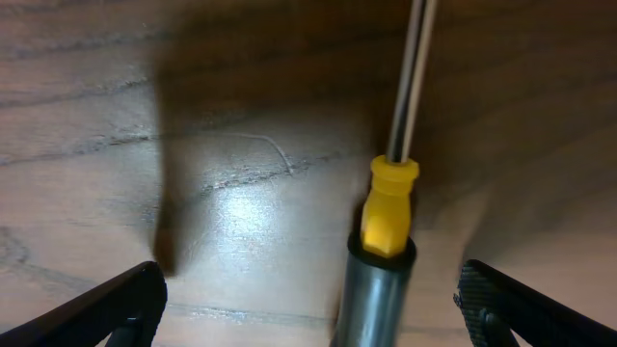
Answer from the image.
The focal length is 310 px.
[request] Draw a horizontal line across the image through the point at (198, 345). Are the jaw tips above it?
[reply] Yes.
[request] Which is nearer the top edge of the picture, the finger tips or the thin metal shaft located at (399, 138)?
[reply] The thin metal shaft located at (399, 138) is nearer the top of the picture than the finger tips.
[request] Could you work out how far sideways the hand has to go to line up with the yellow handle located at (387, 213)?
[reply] 1.9 centimetres right to line up with the yellow handle located at (387, 213).
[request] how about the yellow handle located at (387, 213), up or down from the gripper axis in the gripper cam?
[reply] The gripper should go up.
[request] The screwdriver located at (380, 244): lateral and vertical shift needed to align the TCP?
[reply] The move is 1.8 centimetres right and 2.4 centimetres up.
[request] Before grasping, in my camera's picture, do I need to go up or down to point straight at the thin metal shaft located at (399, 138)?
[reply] Go up to aim at the thin metal shaft located at (399, 138).
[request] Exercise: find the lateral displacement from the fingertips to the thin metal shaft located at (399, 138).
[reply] That's 2.2 centimetres right.
